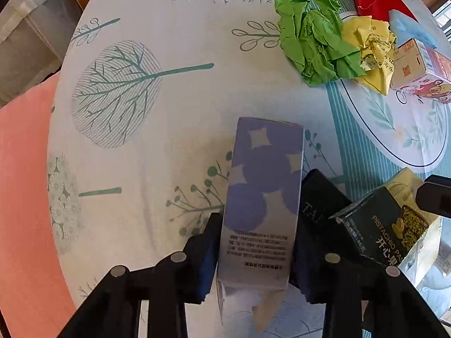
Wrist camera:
Query: The green paper or the purple box at (x=263, y=195): which one is farther away from the camera?
Result: green paper
Query: Measure the width of the purple box at (x=263, y=195) from the image. [cm] Roughly is fine. Just the number.
Result: 3
Query: how far is it the yellow box at (x=387, y=225) to the green paper at (x=313, y=41)
[cm] Roughly is fine. Just the number.
Result: 13
